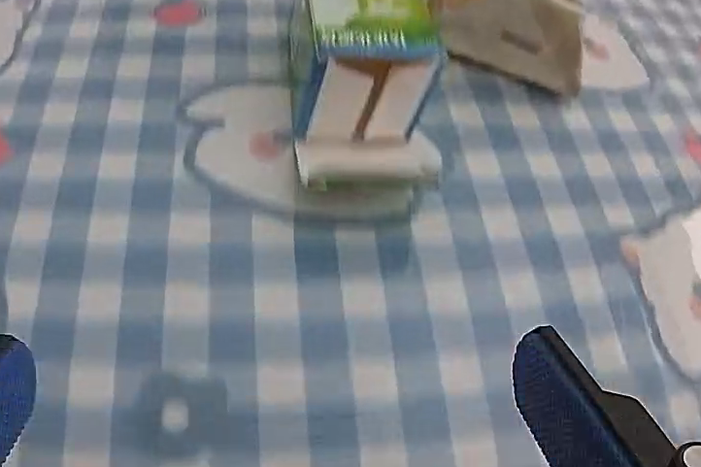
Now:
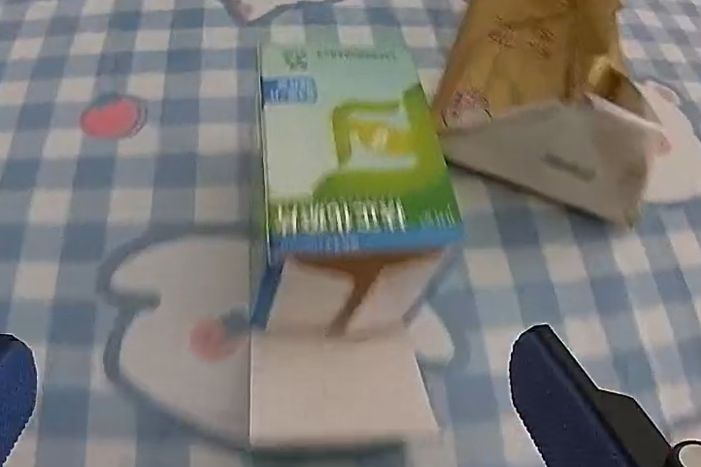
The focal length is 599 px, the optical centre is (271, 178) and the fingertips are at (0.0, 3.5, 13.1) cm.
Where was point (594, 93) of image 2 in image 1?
out of view
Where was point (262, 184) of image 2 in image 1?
[308, 23]
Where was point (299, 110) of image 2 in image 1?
out of view
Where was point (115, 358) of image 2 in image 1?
[192, 158]
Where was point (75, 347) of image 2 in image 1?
[160, 153]
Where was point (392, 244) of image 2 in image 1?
[399, 54]
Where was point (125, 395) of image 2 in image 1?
[201, 183]
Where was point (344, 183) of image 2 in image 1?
[364, 21]
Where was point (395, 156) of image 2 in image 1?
[398, 9]
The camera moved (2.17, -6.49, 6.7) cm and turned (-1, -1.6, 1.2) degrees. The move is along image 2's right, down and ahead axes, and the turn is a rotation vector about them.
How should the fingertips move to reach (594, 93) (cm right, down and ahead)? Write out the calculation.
Same point in image 1: out of view, so can't triangulate
Estimated depth ~ 16.0 cm
Right of the camera ~ 9.7 cm
Down from the camera ~ -2.5 cm
Offset = (right, down, depth) - fingertips = (9.7, -2.5, 16.0) - (0.0, 3.5, 13.1) = (9.7, -6.0, 2.9) cm
Between the fingers? no
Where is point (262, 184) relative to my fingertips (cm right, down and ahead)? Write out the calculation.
Same point in image 1: (308, 23)
Lens distortion: small
Without the rotation = (308, 23) rotated by (1, 1.6, -1.2) degrees = (322, 11)
Disparity in y = 11 - 184 = -173 px
Pixels from centre = 11 - 178 = -167 px
Depth = (focal length * move down - pixels from centre * move ahead) / disparity = (599 * (-6.49) - (-167) * 6.7) / (-173) = (-3887.51 - (-1118.9)) / (-173) = -2768.61 / (-173) = 16.0 cm
Right of the camera = (x - centre x) * depth / focal length = (262 - 271) * 16.0 / 599 = -0.2 cm
Down from the camera = (y - centre y) * depth / focal length = (184 - 178) * 16.0 / 599 = 0.2 cm
Offset = (right, down, depth) - fingertips = (-0.2, 0.2, 16.0) - (0.0, 3.5, 13.1) = (-0.2, -3.3, 2.9) cm
Between the fingers? no
